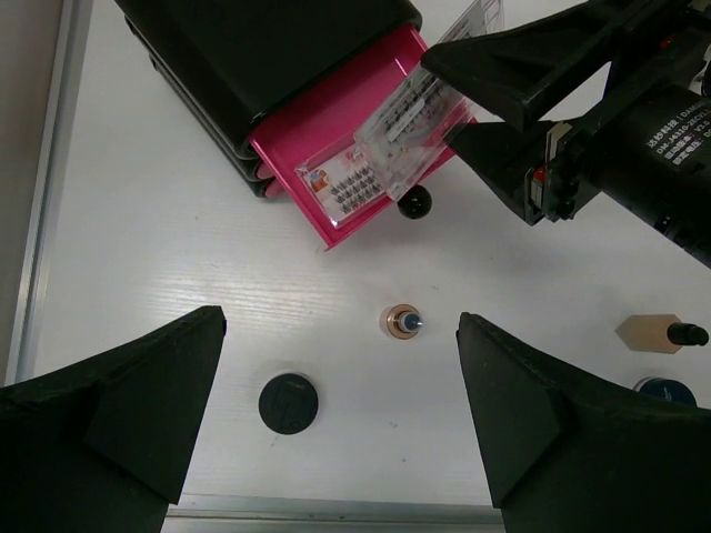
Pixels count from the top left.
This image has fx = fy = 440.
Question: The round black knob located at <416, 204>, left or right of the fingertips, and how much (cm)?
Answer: 5.6 right

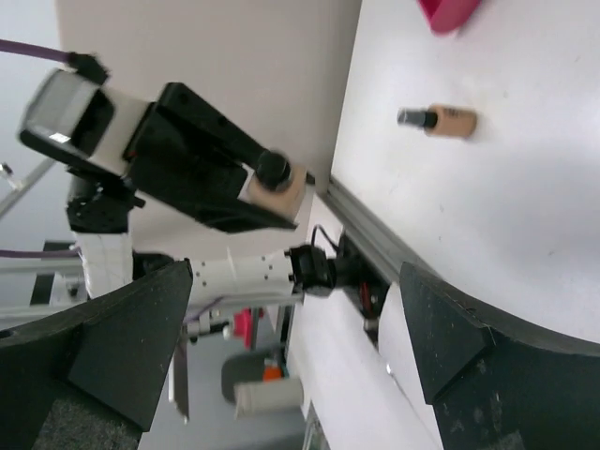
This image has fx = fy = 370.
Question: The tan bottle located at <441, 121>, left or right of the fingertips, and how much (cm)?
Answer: 15.8 right

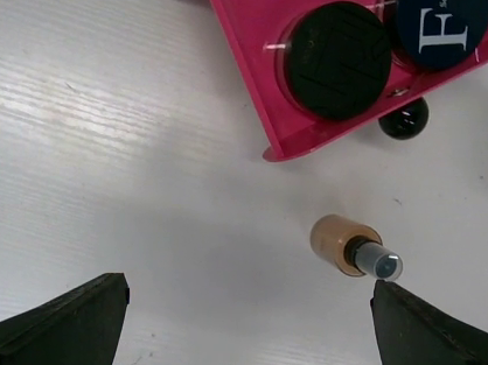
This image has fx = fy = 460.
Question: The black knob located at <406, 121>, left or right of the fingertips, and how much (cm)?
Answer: 8.9 right

